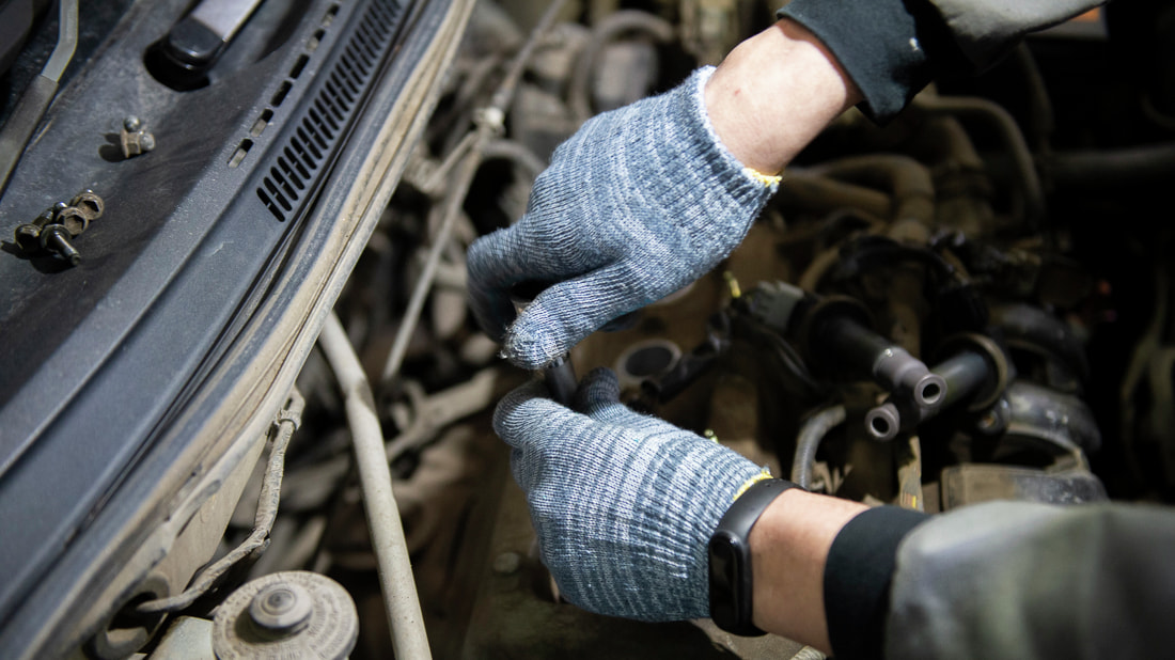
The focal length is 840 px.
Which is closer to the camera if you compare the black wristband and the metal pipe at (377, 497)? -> the black wristband
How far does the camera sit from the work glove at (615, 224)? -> roughly 39.0 cm
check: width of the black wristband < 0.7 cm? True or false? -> false
